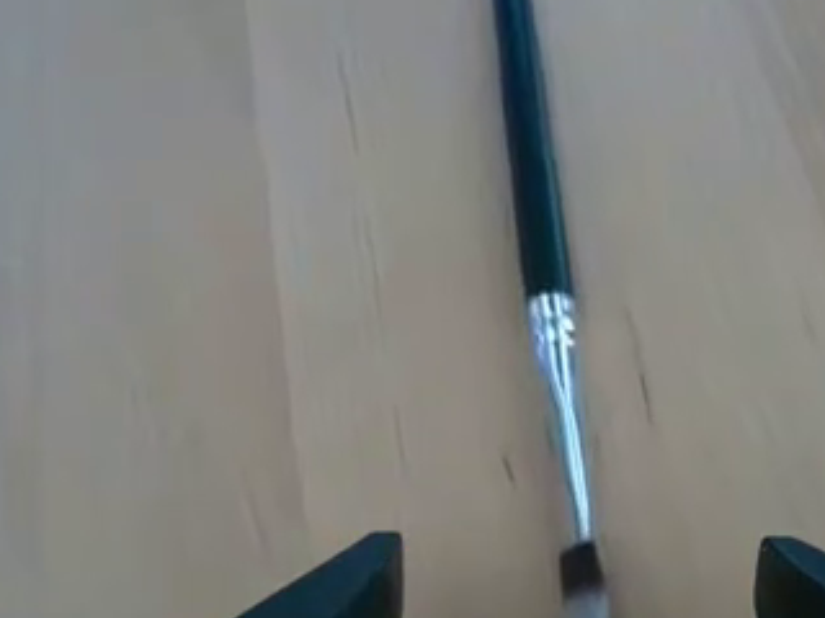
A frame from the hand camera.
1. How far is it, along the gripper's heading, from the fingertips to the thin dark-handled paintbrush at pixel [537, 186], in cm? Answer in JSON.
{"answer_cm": 5.2}
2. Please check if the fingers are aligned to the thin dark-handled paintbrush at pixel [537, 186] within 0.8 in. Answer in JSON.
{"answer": false}
